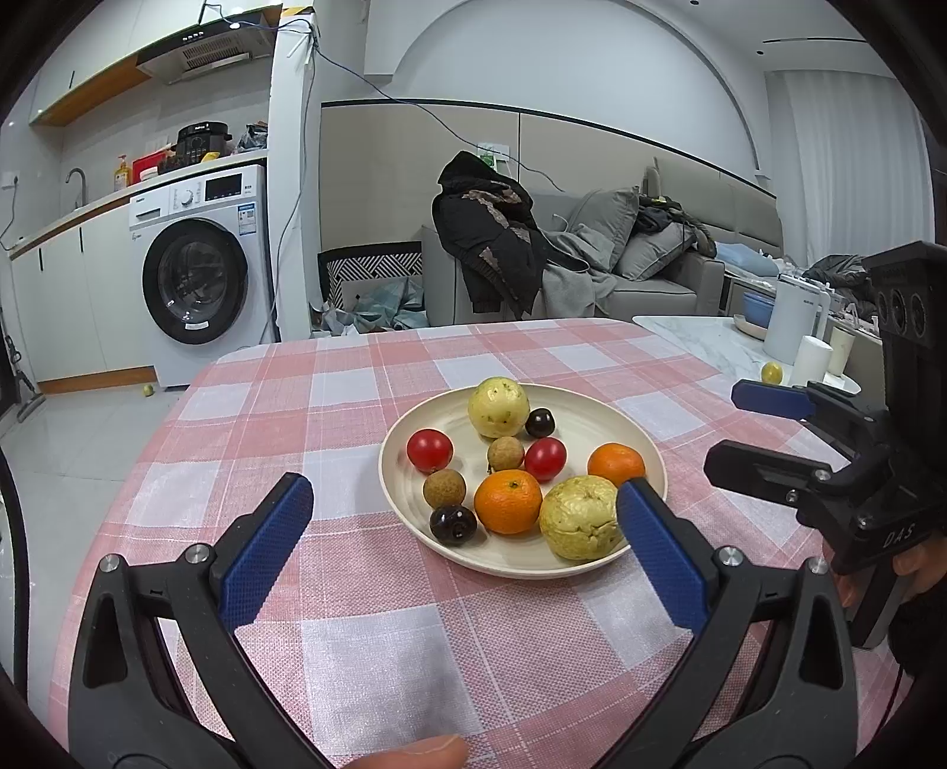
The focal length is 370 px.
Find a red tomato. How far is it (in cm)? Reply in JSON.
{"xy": [429, 447], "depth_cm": 24.1}
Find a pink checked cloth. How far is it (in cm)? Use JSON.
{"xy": [383, 645], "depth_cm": 13.5}
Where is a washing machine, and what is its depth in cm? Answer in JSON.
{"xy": [199, 230], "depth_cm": 96.4}
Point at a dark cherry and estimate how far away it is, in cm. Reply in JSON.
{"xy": [451, 524], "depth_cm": 18.5}
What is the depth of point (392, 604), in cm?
15.8
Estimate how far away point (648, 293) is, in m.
1.339
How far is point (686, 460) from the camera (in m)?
0.261
